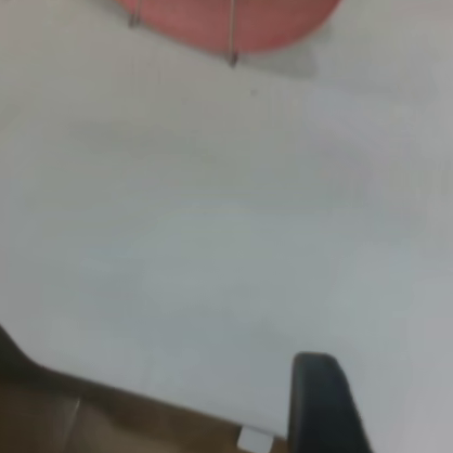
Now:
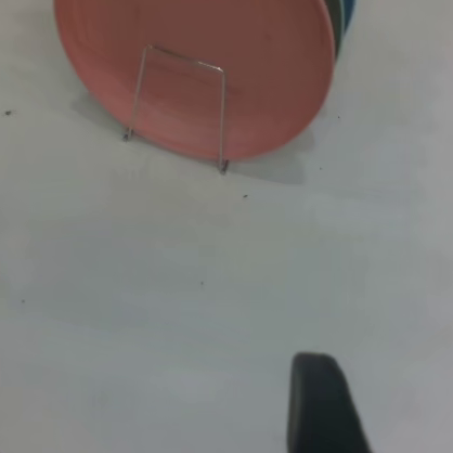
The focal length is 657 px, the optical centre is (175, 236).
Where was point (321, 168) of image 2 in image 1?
[334, 61]
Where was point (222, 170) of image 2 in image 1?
[232, 64]
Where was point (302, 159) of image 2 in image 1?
[316, 51]
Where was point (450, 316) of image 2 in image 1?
[448, 221]
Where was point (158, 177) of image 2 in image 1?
[165, 70]
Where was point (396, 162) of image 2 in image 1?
[414, 54]
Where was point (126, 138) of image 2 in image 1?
[132, 24]
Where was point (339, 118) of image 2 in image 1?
[359, 3]
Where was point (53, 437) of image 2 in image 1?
[63, 330]
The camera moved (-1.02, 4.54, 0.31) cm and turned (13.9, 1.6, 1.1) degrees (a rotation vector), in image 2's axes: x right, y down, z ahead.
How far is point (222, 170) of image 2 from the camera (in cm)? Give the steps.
Same point in image 1: (232, 64)
Lens distortion: small
Corrected for the turn = (232, 64) rotated by (-13.9, -1.6, -1.1) degrees = (210, 226)
Shift in y = 226 - 170 = 56 px
Pixels from centre = 226 - 236 = -10 px
Depth = (focal length · move down - pixels from centre · move ahead) / shift = (657 · 4.54 - (-10) · 0.31) / 56 = (2982.78 - (-3.1)) / 56 = 2985.88 / 56 = 53.3 cm
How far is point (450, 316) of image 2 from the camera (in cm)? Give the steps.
Same point in image 1: (448, 221)
Lens distortion: small
Corrected for the turn = (448, 221) rotated by (-13.9, -1.6, -1.1) degrees = (434, 377)
Shift in y = 377 - 316 = 61 px
Pixels from centre = 377 - 236 = 141 px
Depth = (focal length · move down - pixels from centre · move ahead) / shift = (657 · 4.54 - 141 · 0.31) / 61 = (2982.78 - 43.71) / 61 = 2939.07 / 61 = 48.2 cm
